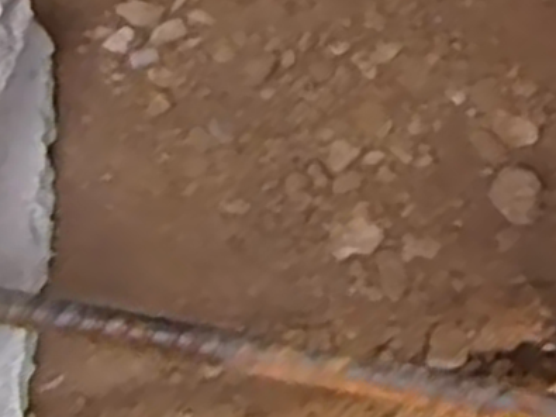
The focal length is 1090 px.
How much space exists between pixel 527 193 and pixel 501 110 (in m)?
0.047

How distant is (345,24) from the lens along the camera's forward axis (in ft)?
1.696

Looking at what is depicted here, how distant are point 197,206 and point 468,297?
0.125 m

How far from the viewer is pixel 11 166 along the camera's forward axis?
455 millimetres

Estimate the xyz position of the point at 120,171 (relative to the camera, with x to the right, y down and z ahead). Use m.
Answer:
(-0.071, -0.017, 0.491)

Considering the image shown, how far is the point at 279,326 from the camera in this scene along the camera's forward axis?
470 millimetres

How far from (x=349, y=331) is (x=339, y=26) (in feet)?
0.478

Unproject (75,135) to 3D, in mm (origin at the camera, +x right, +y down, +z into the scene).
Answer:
(-93, -33, 495)

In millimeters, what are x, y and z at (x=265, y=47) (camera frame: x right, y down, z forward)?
(-6, -76, 512)

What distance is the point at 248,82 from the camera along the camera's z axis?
19.96 inches

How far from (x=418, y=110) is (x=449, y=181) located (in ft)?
0.118

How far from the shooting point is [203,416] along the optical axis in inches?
18.06

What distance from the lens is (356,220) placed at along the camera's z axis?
1.608ft

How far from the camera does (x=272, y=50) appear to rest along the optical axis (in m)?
0.511

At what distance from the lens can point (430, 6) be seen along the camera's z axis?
524 mm

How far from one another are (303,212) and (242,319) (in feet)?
0.183

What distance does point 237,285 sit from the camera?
18.78 inches
